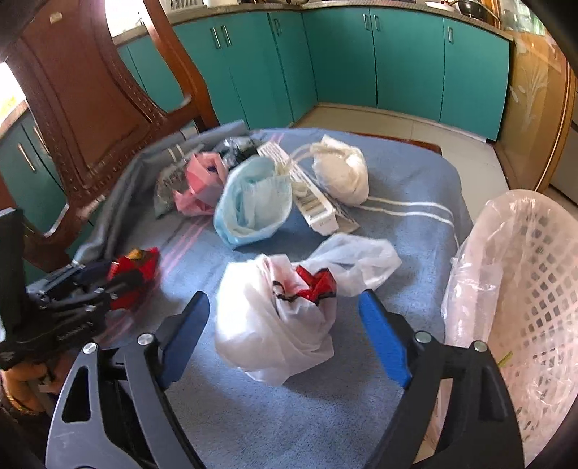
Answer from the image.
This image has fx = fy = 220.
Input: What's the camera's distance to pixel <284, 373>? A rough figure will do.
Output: 10 cm
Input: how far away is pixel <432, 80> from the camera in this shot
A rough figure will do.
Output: 84 cm
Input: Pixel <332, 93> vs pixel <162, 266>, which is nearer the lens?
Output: pixel <162, 266>
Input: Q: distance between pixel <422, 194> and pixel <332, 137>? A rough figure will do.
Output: 15 cm
